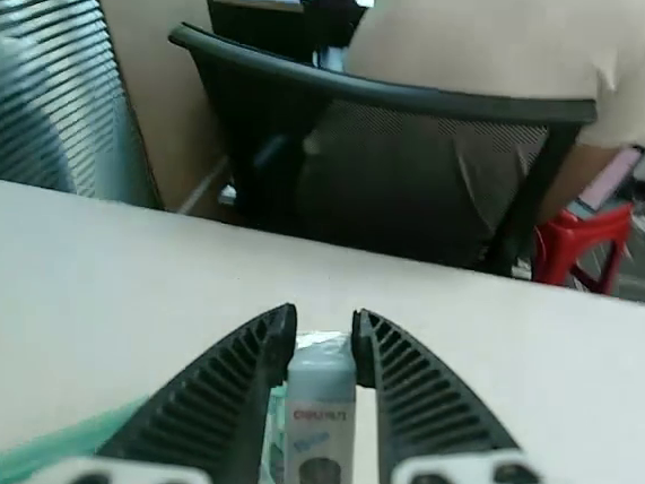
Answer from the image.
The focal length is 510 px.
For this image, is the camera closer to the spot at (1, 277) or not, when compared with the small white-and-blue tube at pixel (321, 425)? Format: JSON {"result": false}
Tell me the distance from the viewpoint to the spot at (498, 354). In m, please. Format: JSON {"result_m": 0.480}
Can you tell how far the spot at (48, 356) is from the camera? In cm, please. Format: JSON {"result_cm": 44.6}
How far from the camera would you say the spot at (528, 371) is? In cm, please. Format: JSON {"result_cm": 46.6}
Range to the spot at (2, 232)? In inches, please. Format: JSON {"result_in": 22.5}
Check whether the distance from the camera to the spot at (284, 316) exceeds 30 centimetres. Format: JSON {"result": false}
